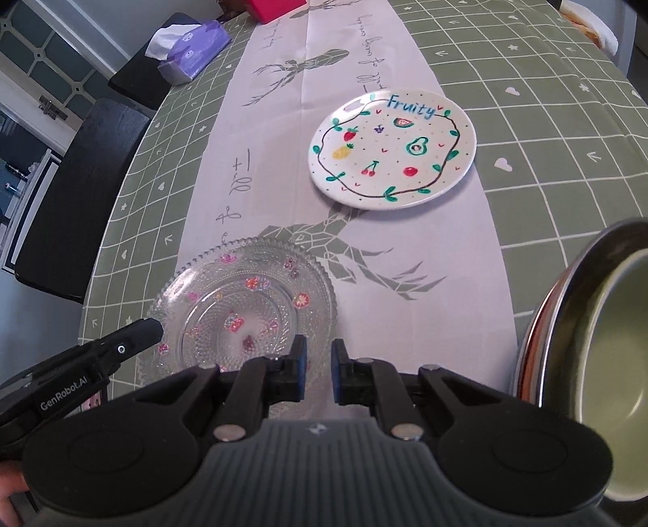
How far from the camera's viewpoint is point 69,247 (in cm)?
37.9

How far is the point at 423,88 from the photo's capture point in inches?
10.31

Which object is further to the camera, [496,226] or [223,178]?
[223,178]

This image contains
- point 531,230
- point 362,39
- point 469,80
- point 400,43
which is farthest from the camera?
point 362,39

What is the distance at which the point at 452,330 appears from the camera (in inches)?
7.08

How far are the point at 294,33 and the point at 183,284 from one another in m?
0.500

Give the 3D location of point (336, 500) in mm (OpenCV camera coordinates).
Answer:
(3, 36, 38)

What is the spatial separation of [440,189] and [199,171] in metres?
0.291

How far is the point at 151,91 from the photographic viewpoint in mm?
552

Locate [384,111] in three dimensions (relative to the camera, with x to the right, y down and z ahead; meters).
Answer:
(0.063, -0.158, 0.262)

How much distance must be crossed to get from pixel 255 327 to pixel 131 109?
2.043 feet

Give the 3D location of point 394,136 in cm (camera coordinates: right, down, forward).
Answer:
(6.6, -12.1, 24.5)

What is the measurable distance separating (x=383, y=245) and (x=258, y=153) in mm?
188

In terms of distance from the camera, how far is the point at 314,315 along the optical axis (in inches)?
6.92

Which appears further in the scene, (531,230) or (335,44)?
(335,44)

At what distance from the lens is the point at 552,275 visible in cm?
16.2

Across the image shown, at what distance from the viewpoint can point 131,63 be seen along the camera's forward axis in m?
0.518

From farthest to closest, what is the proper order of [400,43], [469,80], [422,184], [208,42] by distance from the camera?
[208,42] > [400,43] > [469,80] > [422,184]

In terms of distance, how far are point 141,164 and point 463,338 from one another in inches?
21.39

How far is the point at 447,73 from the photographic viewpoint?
25.9 cm

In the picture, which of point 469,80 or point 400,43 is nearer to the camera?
point 469,80

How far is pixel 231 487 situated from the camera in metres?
0.040

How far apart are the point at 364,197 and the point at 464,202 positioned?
0.078 meters
